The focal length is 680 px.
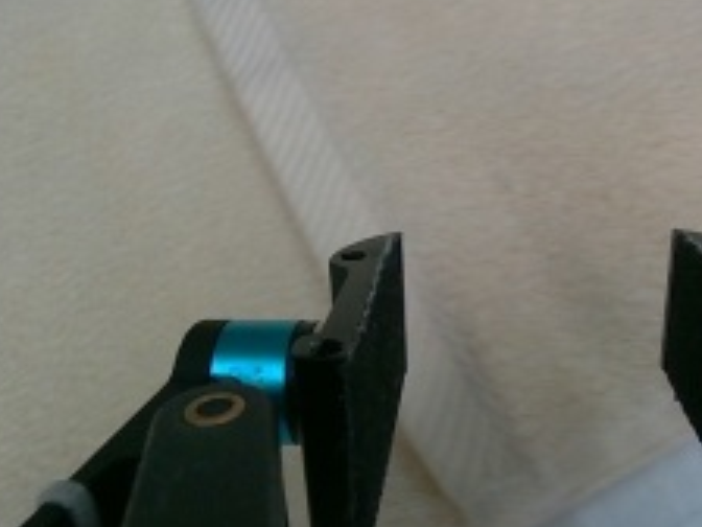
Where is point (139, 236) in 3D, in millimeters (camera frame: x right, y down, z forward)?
(-46, -6, 162)

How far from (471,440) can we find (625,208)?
0.06 metres

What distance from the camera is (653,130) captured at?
0.489ft

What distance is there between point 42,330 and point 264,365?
93 millimetres

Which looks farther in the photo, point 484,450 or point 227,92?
point 227,92

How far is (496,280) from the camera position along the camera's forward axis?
142 millimetres

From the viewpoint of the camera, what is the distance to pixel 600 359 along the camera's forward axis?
0.430 ft

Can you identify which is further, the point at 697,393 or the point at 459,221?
the point at 459,221

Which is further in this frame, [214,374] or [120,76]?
[120,76]

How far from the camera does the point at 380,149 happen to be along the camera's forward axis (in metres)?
0.16

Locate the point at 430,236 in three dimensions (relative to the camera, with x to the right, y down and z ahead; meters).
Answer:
(0.018, -0.006, 0.150)

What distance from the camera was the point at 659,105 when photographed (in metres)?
0.15

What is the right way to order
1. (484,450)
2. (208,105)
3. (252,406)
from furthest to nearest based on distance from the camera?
(208,105)
(484,450)
(252,406)

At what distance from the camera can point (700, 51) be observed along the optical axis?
0.15 meters

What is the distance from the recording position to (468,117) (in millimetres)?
159

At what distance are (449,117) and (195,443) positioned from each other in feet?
0.37

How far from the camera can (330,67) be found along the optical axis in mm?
173

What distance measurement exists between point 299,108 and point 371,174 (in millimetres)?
26

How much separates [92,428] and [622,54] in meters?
0.14

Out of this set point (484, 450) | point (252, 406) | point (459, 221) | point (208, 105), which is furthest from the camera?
point (208, 105)

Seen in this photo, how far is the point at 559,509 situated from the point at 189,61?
138 millimetres

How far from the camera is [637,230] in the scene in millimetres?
141

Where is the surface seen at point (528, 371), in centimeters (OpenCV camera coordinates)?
(3.6, 2.2, 13.3)
